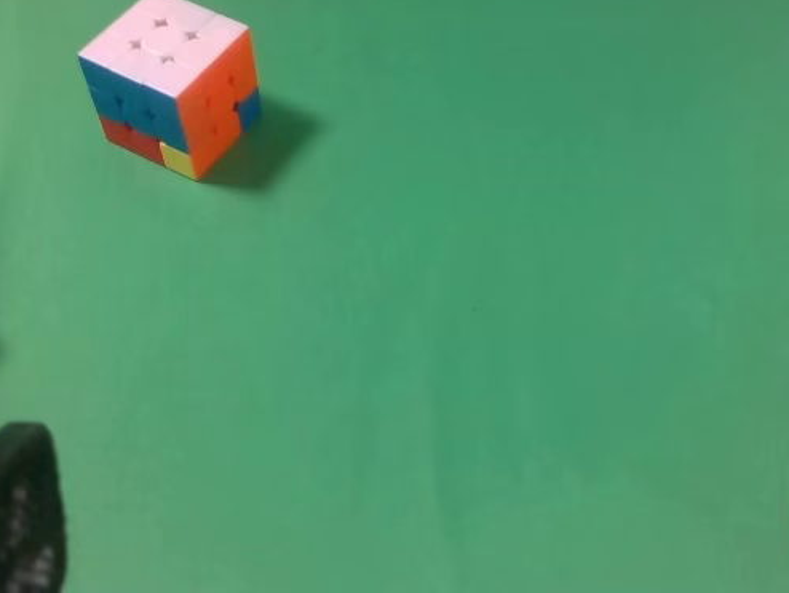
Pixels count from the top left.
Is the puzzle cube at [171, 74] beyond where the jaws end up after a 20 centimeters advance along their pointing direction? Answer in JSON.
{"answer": true}

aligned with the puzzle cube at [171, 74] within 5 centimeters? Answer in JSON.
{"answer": false}

